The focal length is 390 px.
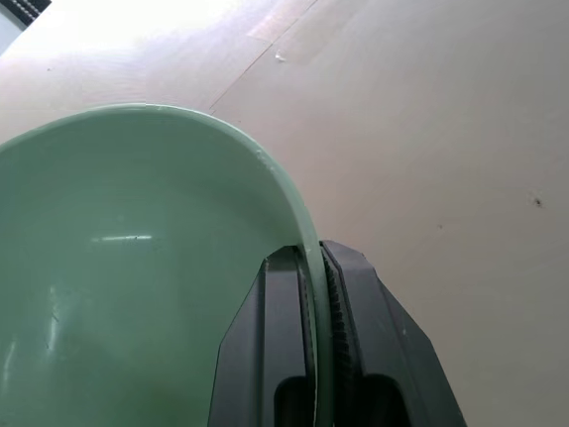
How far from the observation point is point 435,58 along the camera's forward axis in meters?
0.153

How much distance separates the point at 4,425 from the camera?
0.124m

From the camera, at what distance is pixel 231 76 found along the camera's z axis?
0.211 metres

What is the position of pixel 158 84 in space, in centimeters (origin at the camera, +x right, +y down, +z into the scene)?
(-7.9, -8.1, 24.6)

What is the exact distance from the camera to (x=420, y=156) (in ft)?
0.443

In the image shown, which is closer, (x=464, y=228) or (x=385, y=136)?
(x=464, y=228)

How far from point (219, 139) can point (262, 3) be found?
0.536ft

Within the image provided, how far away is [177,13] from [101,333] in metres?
0.234

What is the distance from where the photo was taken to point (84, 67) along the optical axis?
0.311 metres

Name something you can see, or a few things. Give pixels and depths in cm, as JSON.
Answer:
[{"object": "green bowl", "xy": [105, 310], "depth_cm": 13.5}]

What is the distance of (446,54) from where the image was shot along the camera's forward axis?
151 mm

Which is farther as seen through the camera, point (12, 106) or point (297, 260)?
point (12, 106)

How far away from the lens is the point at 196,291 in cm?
12.7

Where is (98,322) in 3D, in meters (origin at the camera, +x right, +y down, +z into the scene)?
(-0.065, 0.038, 0.134)

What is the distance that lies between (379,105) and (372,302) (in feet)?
0.350

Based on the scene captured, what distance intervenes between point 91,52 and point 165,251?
0.262m

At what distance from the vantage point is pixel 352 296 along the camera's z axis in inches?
2.69

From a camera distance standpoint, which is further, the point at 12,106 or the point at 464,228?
the point at 12,106
